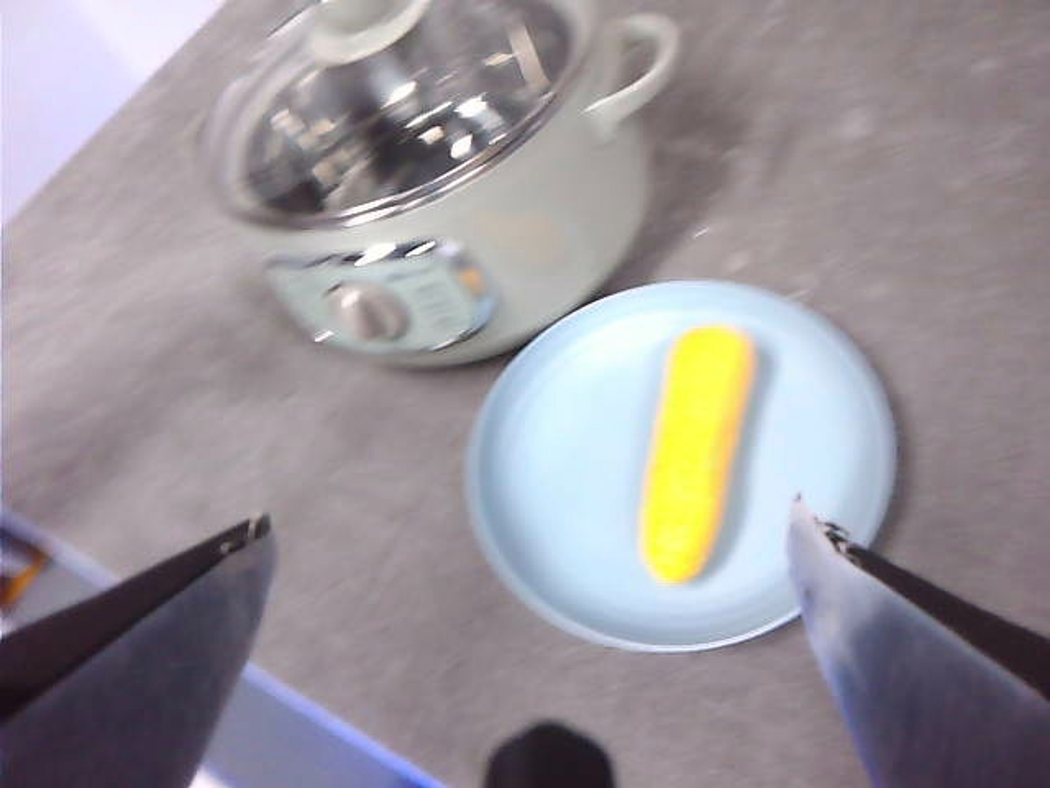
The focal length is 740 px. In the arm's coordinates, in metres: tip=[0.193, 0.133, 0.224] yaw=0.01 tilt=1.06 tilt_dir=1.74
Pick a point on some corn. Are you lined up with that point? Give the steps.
Corn: pixel (709, 376)
Going straight down, the gripper lands at: (683, 779)
Error right in the picture: about 0.038 m
Error up in the picture: about 0.161 m
Picture right, in the arm's axes = (cos(yaw), sin(yaw)) = (cos(0.01), sin(0.01)) = (1.000, 0.010)
Picture up, in the arm's axes = (-sin(yaw), cos(yaw)) = (-0.010, 1.000)
Move = error right * picture right + error up * picture up = 0.038 * (1.000, 0.010) + 0.161 * (-0.010, 1.000) = (0.036, 0.161) m
Target = tip + move = (0.193, 0.133) + (0.036, 0.161) = (0.229, 0.294) m
Distance to move = sqrt(0.036^2 + 0.161^2) = 0.165 m
Lined up (within 0.02 m)? 0.165 >= 0.02, so no
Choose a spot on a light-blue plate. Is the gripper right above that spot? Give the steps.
Light-blue plate: pixel (560, 444)
Going straight down, the gripper lands at: (683, 779)
Error right in the picture: about -0.045 m
Error up in the picture: about 0.162 m
Picture right, in the arm's axes = (cos(yaw), sin(yaw)) = (cos(0.01), sin(0.01)) = (1.000, 0.010)
Picture up, in the arm's axes = (-sin(yaw), cos(yaw)) = (-0.010, 1.000)
Move = error right * picture right + error up * picture up = -0.045 * (1.000, 0.010) + 0.162 * (-0.010, 1.000) = (-0.047, 0.162) m
Target = tip + move = (0.193, 0.133) + (-0.047, 0.162) = (0.146, 0.295) m
Distance to move = sqrt((-0.047)^2 + 0.162^2) = 0.169 m
Lined up (within 0.02 m)? 0.169 >= 0.02, so no
